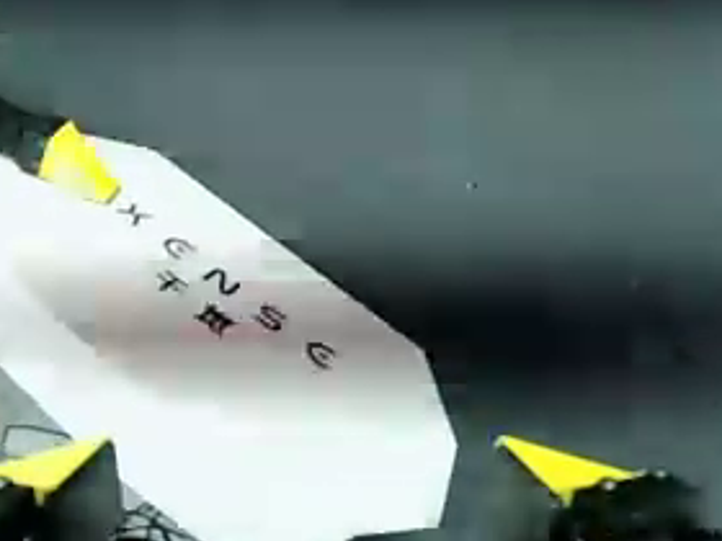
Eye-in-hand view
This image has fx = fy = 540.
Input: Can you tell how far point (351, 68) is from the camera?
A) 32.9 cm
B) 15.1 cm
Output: A) 32.9 cm
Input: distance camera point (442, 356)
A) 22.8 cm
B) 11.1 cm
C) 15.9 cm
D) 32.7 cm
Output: D) 32.7 cm
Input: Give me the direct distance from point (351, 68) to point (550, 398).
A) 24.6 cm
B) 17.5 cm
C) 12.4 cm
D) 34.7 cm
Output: A) 24.6 cm
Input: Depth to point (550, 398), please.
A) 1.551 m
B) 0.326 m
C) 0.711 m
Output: B) 0.326 m
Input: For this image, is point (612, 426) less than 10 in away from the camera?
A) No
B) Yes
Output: A) No
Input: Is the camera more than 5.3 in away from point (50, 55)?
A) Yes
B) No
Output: A) Yes
